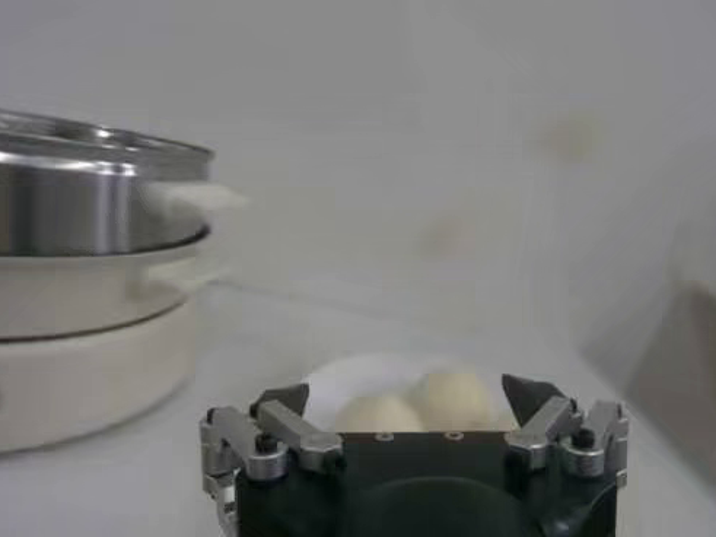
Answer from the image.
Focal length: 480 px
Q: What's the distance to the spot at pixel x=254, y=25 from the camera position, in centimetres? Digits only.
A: 67.8
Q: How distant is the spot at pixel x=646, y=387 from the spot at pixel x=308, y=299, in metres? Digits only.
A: 0.556
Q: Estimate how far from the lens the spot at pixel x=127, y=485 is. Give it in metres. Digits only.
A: 0.311
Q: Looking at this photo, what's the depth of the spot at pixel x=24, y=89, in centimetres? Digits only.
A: 71.4
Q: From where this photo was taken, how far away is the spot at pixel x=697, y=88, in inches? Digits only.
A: 25.9
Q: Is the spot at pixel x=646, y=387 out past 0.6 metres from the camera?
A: Yes
